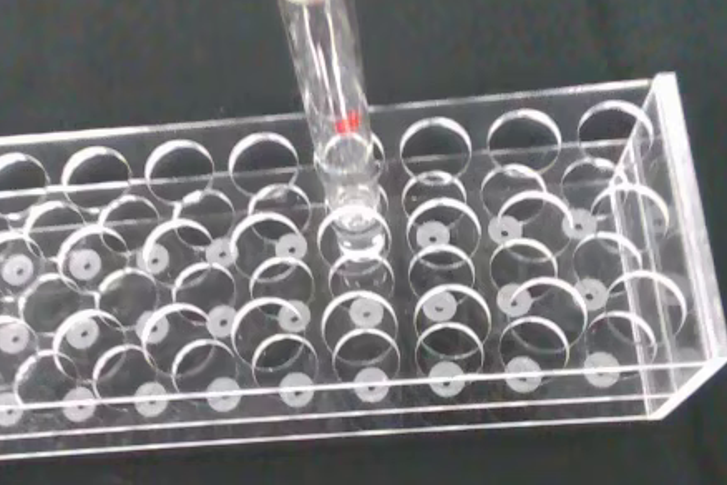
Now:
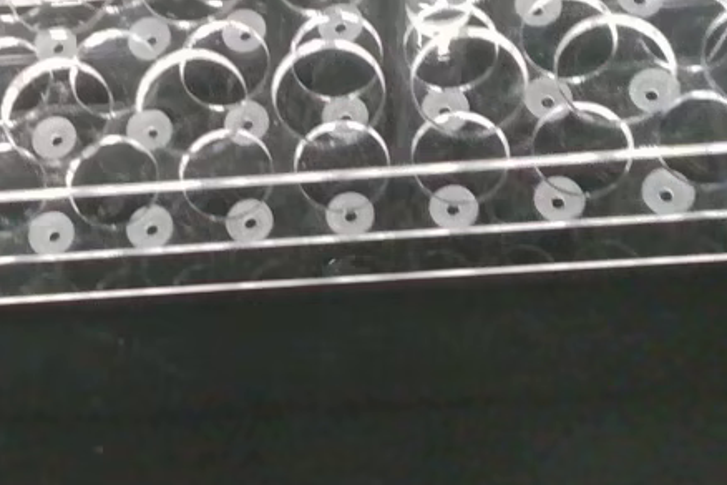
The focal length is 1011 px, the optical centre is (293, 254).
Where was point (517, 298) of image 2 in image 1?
[416, 451]
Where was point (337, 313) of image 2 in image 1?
[287, 462]
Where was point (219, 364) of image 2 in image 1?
out of view
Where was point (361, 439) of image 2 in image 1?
out of view
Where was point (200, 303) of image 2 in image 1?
[187, 455]
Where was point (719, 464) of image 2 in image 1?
out of view
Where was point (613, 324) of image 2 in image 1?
[484, 471]
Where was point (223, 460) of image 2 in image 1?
out of view
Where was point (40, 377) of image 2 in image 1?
out of view
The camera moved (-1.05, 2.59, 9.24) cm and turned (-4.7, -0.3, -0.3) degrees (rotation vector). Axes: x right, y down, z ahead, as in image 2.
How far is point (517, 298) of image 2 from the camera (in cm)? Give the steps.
In image 1: (416, 451)
Lens distortion: small
Without the rotation = (416, 451) rotated by (4.7, 0.3, 0.3) degrees = (419, 367)
Shift in x = 419 - 517 = -98 px
Pixels from centre = 419 - 293 = 126 px
Depth = (focal length · move right - pixels from centre · move ahead) / shift = (1011 · (-1.05) - 126 · 9.24) / (-98) = (-1061.55 - 1164.24) / (-98) = -2225.79 / (-98) = 22.7 cm
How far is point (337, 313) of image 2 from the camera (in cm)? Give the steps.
In image 1: (287, 462)
Lens distortion: small
Without the rotation = (287, 462) rotated by (4.7, 0.3, 0.3) degrees = (291, 377)
Shift in y = 377 - 313 = 64 px
Pixels from centre = 377 - 254 = 123 px
Depth = (focal length · move down - pixels from centre · move ahead) / shift = (1011 · 2.59 - 123 · 9.24) / 64 = (2618.49 - 1136.52) / 64 = 1481.97 / 64 = 23.2 cm
